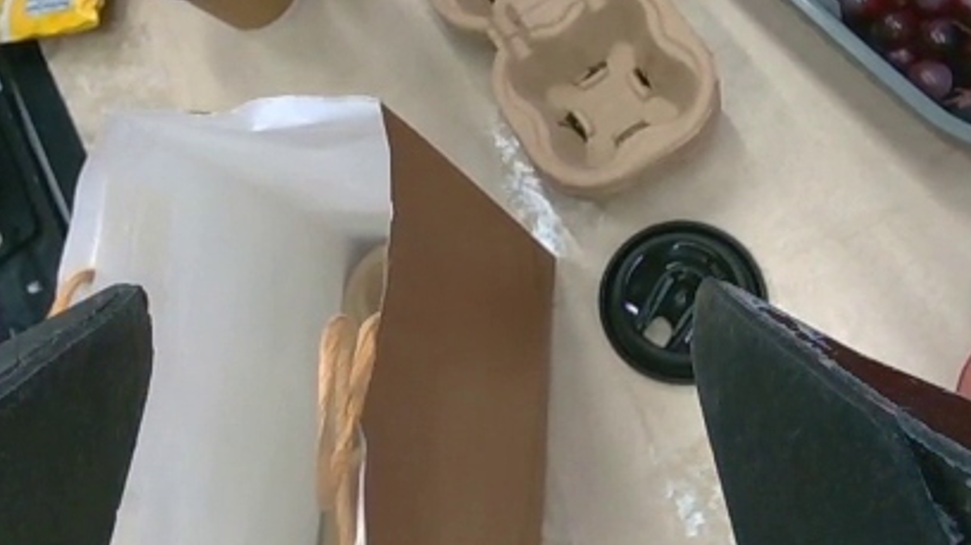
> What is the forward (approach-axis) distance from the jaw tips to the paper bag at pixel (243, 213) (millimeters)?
Estimated 180 millimeters.
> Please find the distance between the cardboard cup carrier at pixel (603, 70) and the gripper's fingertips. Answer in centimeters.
Roughly 40.3 centimeters.
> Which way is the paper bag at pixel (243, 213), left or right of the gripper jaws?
Left!
